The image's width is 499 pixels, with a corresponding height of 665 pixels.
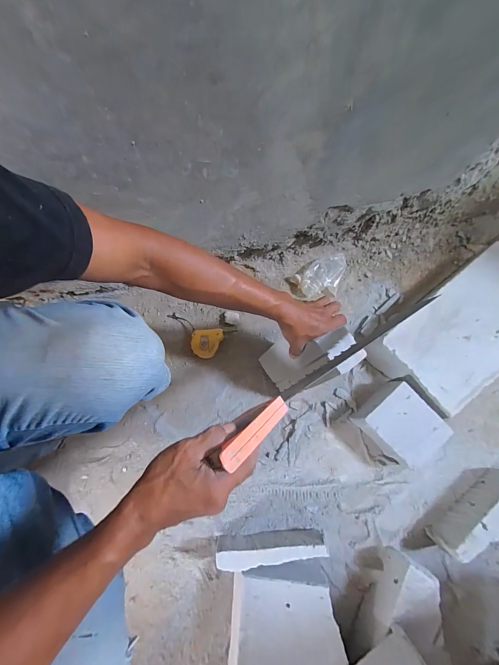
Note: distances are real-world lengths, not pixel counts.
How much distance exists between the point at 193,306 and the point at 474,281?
63.4 cm

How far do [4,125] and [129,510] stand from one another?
16.08 inches

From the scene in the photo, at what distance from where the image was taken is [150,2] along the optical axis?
22.5cm

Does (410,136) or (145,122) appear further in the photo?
(410,136)

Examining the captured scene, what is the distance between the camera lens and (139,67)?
263 mm

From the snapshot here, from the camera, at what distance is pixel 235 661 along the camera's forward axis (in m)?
0.49

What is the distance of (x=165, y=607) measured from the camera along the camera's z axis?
0.56 m

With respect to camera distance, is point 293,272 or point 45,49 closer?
point 45,49

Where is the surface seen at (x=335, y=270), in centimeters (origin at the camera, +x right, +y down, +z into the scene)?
(20.8, -15.8, 72.8)

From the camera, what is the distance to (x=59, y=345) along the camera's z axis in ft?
0.83

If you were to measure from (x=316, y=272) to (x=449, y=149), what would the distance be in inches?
12.96

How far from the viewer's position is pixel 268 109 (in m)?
0.34

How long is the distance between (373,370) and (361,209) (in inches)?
14.35

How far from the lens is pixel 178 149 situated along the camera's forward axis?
0.36 meters

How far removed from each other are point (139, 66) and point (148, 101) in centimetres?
3.5

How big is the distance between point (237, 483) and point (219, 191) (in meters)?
0.40

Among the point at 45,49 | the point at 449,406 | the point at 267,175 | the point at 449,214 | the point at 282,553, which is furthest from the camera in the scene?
the point at 449,214

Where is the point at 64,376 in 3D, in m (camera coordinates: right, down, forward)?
(-0.170, 0.039, 0.252)

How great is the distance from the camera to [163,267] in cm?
32.9

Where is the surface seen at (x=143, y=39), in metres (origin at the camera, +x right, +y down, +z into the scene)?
(-0.099, -0.273, 0.246)

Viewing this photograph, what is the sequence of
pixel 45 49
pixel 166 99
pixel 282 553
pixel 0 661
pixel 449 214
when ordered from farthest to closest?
pixel 449 214 > pixel 282 553 > pixel 166 99 > pixel 45 49 > pixel 0 661

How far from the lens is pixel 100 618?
0.31m

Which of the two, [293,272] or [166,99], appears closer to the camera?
[166,99]
